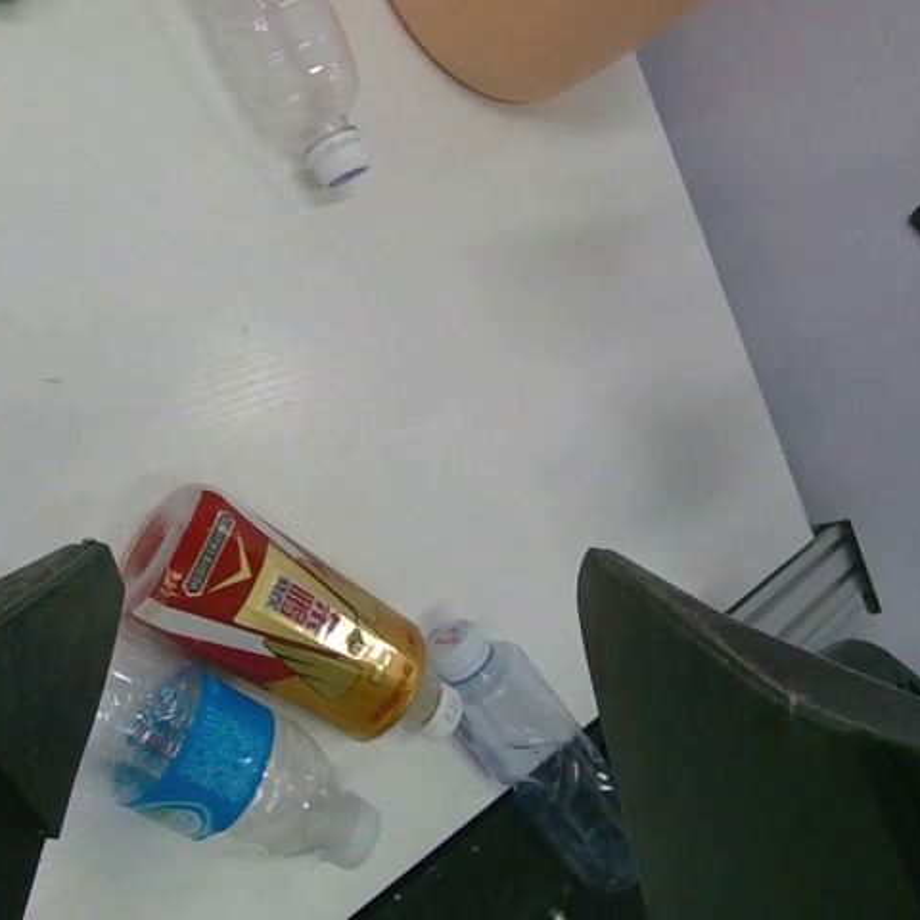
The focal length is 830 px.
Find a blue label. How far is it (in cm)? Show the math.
Location: (200, 796)
Opposite edges: (174, 828), (249, 699)
Size in pixels = √((249 − 174)² + (828 − 699)²) = 149 px
Physical size ≈ 5.9 cm
Distance = focal length × physical size ÷ size in pixels = 830 × 5.9 ÷ 149 = 32.9 cm
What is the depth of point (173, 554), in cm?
33.9
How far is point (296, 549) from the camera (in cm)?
38.0
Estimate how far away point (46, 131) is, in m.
0.411
